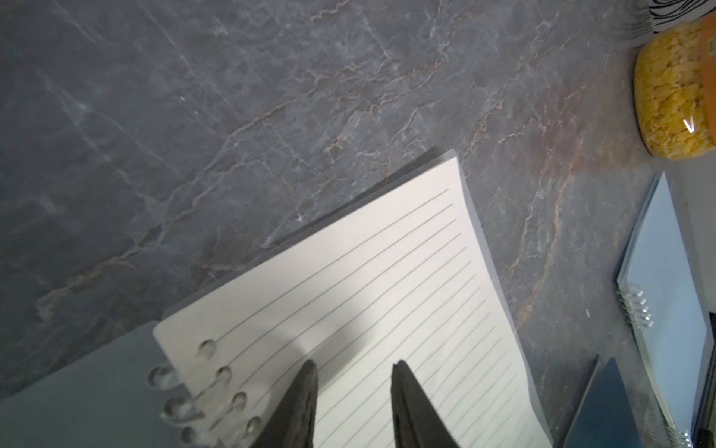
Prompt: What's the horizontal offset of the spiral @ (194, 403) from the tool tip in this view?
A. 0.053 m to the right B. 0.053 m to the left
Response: B

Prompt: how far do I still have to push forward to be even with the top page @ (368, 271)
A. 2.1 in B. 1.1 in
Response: B

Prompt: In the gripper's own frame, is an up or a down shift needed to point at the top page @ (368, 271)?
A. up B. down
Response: A

